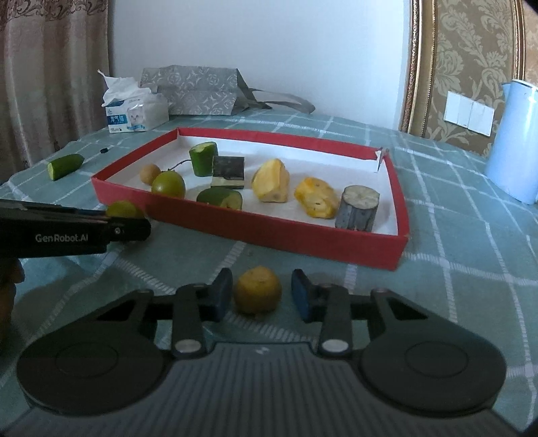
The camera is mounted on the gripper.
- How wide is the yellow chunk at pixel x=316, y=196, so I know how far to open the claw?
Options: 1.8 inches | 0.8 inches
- 1.8 inches
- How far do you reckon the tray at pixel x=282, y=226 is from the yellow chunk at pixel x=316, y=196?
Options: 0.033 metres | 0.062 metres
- 0.062 metres
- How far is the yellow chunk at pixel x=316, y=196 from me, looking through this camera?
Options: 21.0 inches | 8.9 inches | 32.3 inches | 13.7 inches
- 8.9 inches
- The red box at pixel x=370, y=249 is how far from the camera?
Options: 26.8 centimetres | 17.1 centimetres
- 17.1 centimetres
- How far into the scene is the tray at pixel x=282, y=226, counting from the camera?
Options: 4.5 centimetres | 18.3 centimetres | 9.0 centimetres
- 18.3 centimetres
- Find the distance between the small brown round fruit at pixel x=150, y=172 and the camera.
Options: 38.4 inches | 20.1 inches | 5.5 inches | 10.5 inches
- 10.5 inches
